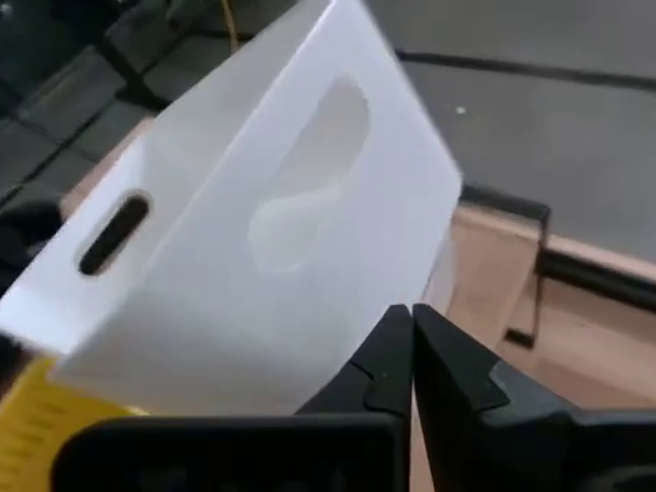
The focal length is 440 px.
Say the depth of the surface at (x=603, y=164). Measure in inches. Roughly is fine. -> Roughly 54 inches.
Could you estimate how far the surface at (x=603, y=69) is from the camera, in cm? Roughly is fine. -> Roughly 158 centimeters.
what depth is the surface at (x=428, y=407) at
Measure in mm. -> Roughly 83 millimeters.
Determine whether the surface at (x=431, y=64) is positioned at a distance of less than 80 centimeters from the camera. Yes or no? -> No.
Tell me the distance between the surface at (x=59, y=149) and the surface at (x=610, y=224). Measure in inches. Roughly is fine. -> Roughly 105 inches.
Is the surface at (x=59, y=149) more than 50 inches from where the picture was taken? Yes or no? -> Yes.
